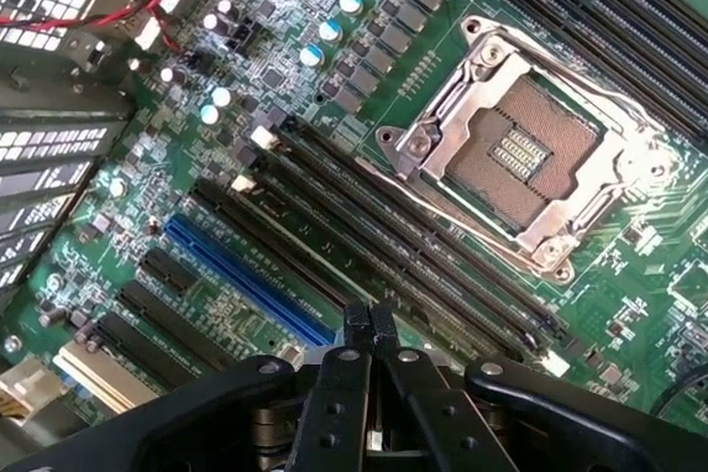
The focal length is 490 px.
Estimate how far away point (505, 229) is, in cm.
20.2
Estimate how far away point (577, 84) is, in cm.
19.4
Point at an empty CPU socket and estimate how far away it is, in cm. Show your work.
Pixel: (524, 152)
Edges: (442, 84), (607, 208)
Apparent size = √((607 − 442)² + (208 − 84)²) = 206 px
Real size ≈ 8.3 cm
Distance from the camera = focal length × real size ÷ apparent size = 490 × 8.3 ÷ 206 = 19.7 cm
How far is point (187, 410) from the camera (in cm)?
8.6
